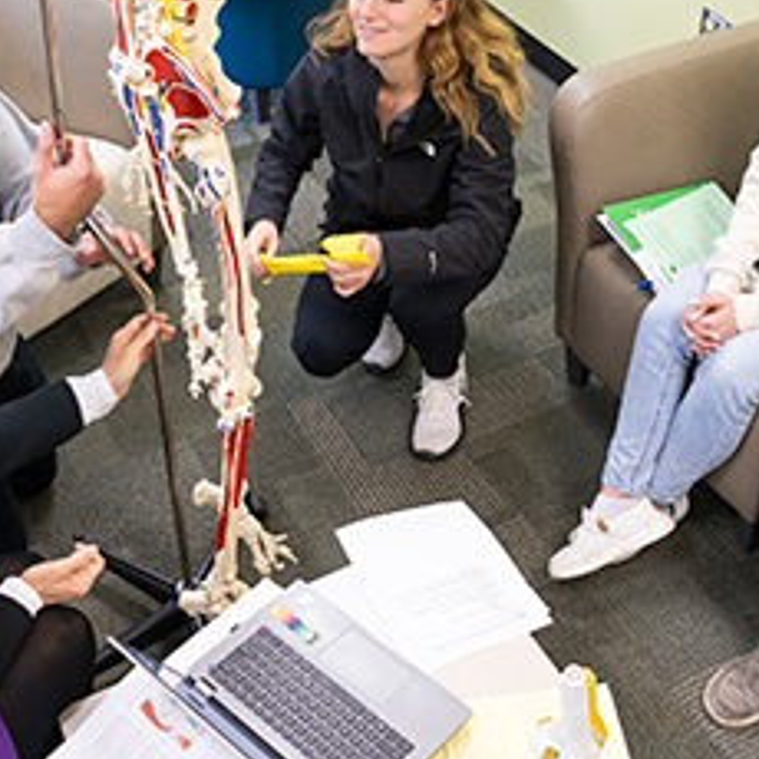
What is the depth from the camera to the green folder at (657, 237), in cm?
240.2
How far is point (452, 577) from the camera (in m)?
1.60
